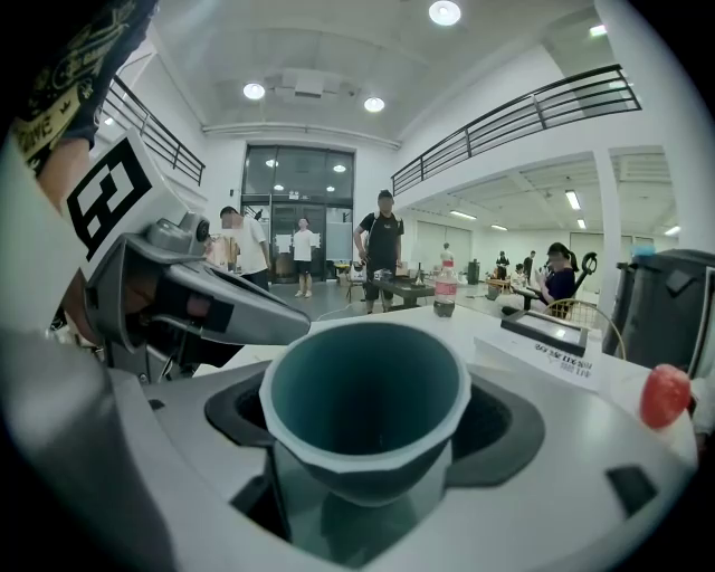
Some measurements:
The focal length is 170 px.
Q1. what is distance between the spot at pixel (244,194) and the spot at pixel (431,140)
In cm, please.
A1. They're about 547.5 cm apart.

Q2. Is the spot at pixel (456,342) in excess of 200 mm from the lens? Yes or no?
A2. Yes

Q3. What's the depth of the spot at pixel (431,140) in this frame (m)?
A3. Close to 3.396 m.

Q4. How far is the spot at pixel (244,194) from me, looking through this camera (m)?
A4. I'd estimate 4.098 m.

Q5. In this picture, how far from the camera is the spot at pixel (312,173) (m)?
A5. Roughly 4.707 m from the viewpoint.

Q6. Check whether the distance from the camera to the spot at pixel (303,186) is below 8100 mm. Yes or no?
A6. Yes

